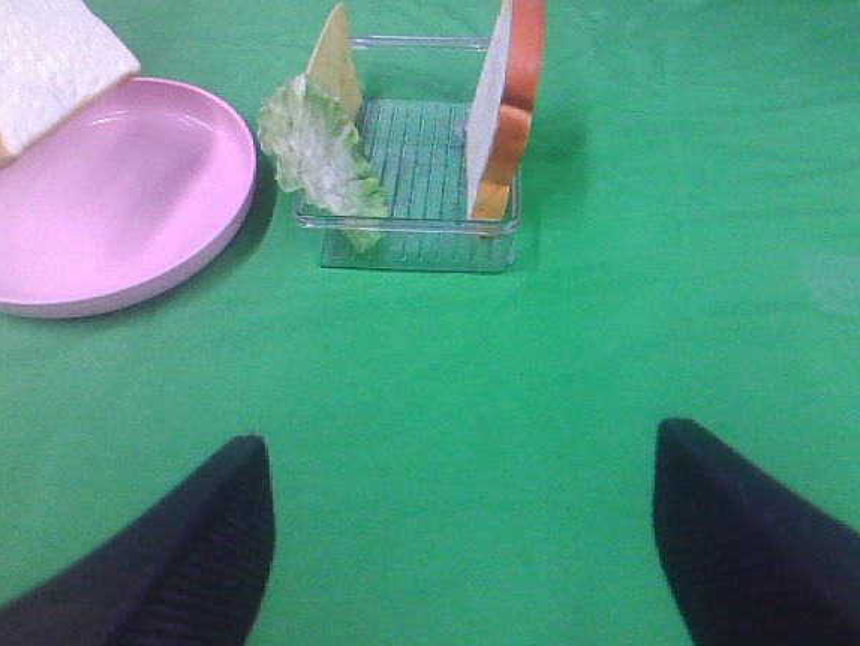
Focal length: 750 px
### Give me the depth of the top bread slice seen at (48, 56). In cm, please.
40.0

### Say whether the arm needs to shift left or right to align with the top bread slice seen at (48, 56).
left

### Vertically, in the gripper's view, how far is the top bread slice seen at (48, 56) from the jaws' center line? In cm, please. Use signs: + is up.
4.2

